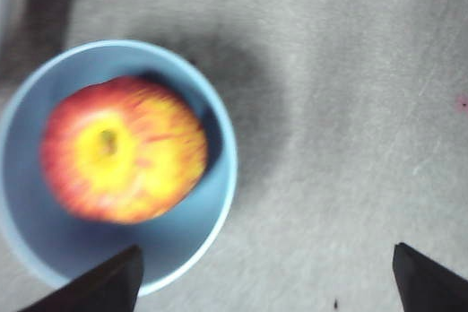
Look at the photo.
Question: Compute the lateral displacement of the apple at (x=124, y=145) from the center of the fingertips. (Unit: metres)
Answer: Best guess: 0.066 m left.

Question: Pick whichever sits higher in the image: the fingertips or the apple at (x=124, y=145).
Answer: The apple at (x=124, y=145) is higher in the image.

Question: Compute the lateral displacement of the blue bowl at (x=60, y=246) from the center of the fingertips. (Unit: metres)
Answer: Best guess: 0.106 m left.

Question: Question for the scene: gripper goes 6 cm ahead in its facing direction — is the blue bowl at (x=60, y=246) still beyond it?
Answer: Yes

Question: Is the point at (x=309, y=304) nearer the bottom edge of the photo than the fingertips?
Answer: Yes.

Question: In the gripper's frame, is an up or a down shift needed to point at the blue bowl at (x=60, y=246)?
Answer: Shift down.

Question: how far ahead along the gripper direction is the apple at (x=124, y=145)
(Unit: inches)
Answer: About 2.7 in.

